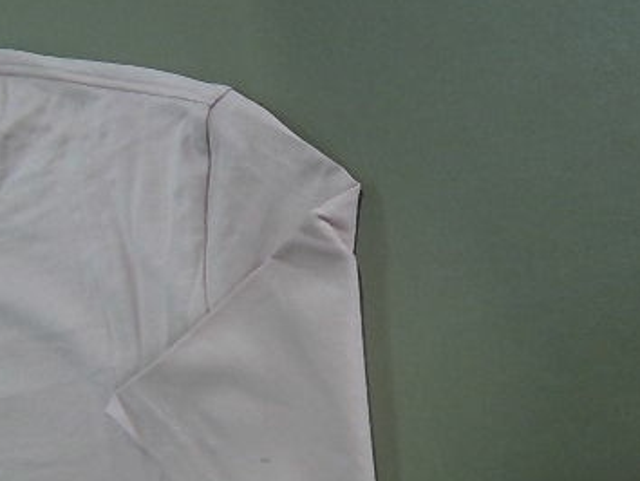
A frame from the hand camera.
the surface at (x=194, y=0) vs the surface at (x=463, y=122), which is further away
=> Between the surface at (x=463, y=122) and the surface at (x=194, y=0), the one that lies farther from the camera is the surface at (x=194, y=0).
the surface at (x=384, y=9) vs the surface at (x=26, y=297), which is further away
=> Between the surface at (x=26, y=297) and the surface at (x=384, y=9), the one that lies farther from the camera is the surface at (x=26, y=297).
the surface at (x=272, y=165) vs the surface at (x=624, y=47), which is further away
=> Between the surface at (x=624, y=47) and the surface at (x=272, y=165), the one that lies farther from the camera is the surface at (x=272, y=165).
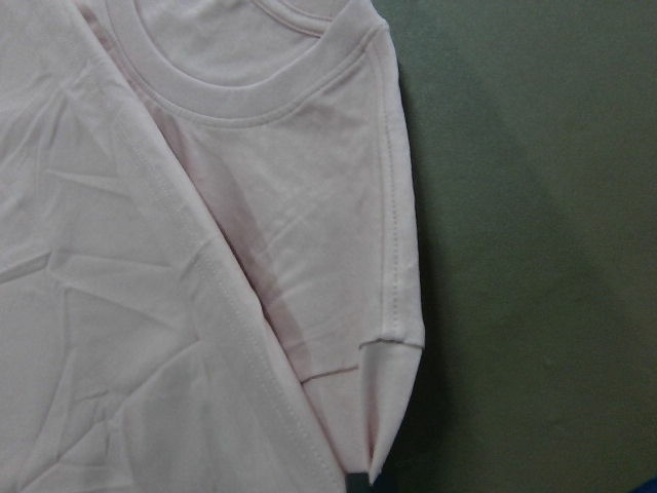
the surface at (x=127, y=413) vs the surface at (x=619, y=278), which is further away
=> Between the surface at (x=619, y=278) and the surface at (x=127, y=413), the one that lies farther from the camera is the surface at (x=127, y=413).
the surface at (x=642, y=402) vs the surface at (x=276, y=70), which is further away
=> Between the surface at (x=276, y=70) and the surface at (x=642, y=402), the one that lies farther from the camera is the surface at (x=276, y=70).
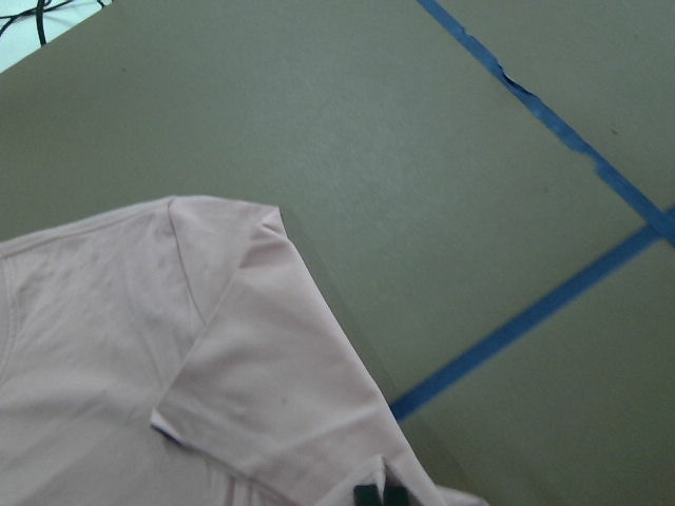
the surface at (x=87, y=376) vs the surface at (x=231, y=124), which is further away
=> Between the surface at (x=231, y=124) and the surface at (x=87, y=376), the one that lies farther from the camera is the surface at (x=231, y=124).
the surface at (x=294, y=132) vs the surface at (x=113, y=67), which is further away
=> Between the surface at (x=113, y=67) and the surface at (x=294, y=132), the one that lies farther from the camera is the surface at (x=113, y=67).
